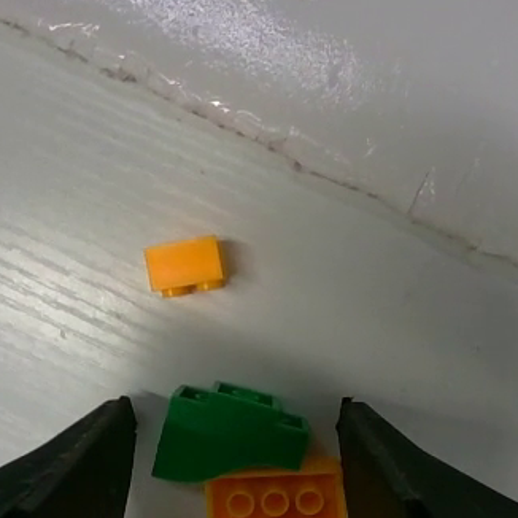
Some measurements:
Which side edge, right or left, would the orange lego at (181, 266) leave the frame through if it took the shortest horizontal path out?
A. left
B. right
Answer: A
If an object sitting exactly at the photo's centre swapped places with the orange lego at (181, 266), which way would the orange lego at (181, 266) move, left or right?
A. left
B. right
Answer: B
